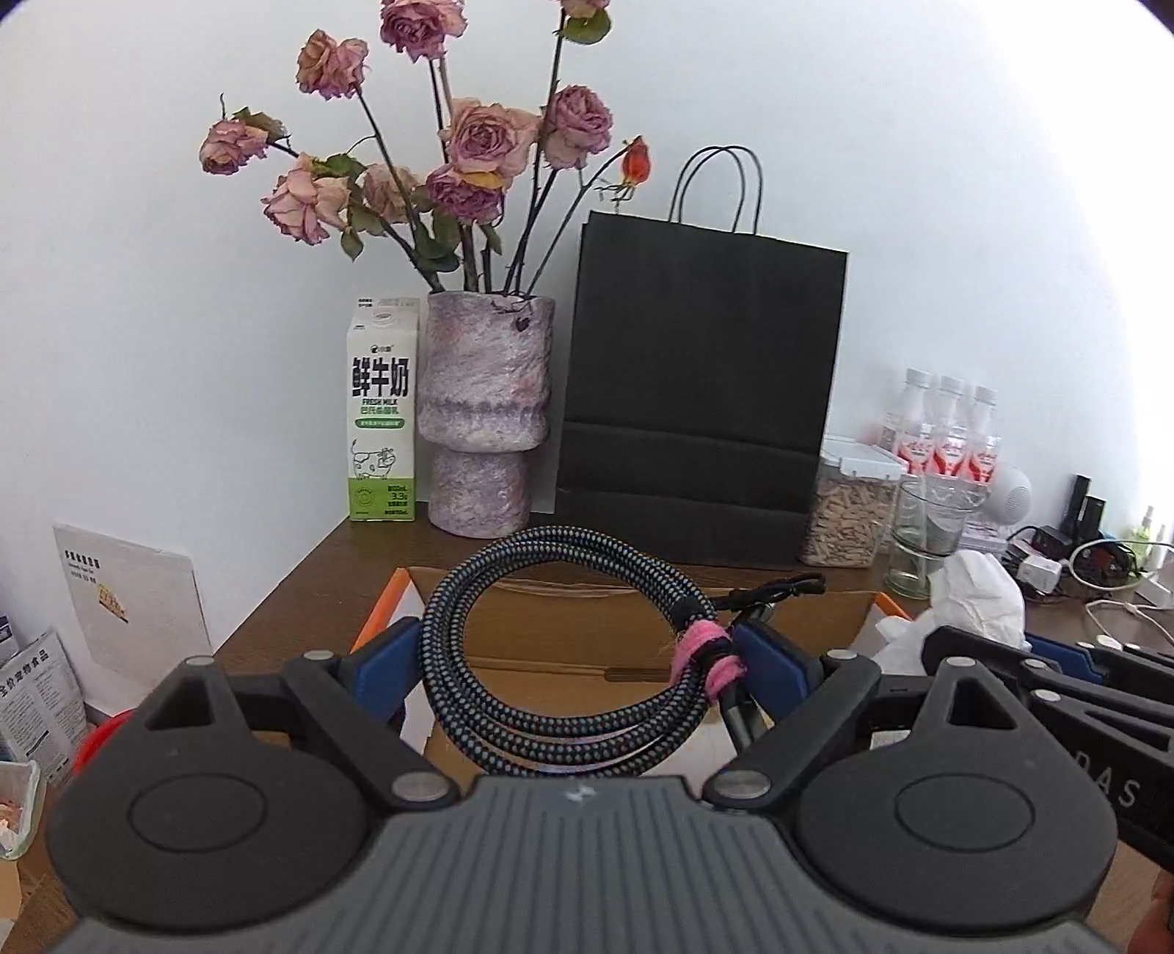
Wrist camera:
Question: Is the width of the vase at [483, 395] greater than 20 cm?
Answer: No.

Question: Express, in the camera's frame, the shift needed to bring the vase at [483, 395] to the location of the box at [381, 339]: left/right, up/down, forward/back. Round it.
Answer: 11 cm to the left, then 6 cm up, then 1 cm forward.

